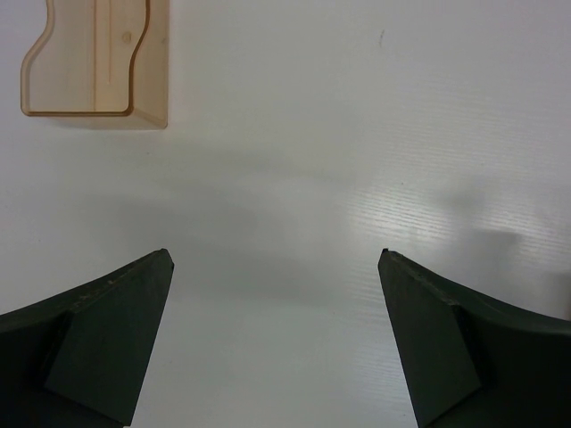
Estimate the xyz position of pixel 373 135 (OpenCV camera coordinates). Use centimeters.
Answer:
(6.7, -6.3, 27.9)

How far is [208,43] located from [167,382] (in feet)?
0.952

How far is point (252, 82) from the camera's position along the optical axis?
285 millimetres

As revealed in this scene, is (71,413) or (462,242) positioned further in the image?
(462,242)

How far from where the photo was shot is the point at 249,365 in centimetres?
29.5

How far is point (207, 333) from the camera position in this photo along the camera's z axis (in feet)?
0.973

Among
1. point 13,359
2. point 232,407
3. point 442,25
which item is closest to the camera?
point 13,359

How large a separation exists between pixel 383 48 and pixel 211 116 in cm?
14.8

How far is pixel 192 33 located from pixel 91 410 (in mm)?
284

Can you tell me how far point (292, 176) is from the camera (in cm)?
28.6

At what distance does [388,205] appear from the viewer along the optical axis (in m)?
0.280

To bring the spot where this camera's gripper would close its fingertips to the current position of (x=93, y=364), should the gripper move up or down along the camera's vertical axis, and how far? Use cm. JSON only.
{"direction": "down", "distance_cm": 2.1}

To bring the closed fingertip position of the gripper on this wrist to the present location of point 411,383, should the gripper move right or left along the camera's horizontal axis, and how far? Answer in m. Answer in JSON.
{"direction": "right", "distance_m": 0.046}

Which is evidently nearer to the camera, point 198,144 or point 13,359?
point 13,359

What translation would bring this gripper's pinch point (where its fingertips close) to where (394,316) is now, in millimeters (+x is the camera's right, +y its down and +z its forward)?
(45, 19, -22)

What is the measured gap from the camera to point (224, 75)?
287mm

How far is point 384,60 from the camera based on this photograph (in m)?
0.276

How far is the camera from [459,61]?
271mm

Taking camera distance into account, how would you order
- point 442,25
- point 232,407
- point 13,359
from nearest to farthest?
point 13,359
point 442,25
point 232,407

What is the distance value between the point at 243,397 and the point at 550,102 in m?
0.343

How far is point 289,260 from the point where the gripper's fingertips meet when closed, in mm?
141

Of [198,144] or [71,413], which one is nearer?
[71,413]

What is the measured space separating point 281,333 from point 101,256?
17.0 centimetres

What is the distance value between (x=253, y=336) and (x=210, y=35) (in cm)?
25.4

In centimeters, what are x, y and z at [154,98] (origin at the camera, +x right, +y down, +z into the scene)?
(-10.3, -8.9, 26.7)

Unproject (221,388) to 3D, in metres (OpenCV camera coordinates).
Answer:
(-0.057, 0.149, 0.297)

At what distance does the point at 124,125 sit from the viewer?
10.64 inches
